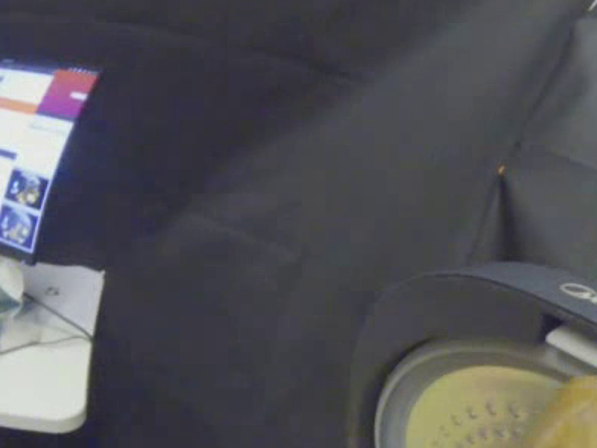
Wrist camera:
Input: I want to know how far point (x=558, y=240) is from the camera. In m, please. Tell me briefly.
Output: Around 0.758 metres.
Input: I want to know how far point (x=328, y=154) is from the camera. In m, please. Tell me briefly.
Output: Around 0.839 metres.
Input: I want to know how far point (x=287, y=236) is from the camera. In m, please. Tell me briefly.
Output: Around 0.850 metres.
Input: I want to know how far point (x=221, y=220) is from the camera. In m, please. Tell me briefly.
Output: Around 0.883 metres.
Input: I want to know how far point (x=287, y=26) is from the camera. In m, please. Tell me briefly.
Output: Around 0.882 metres.
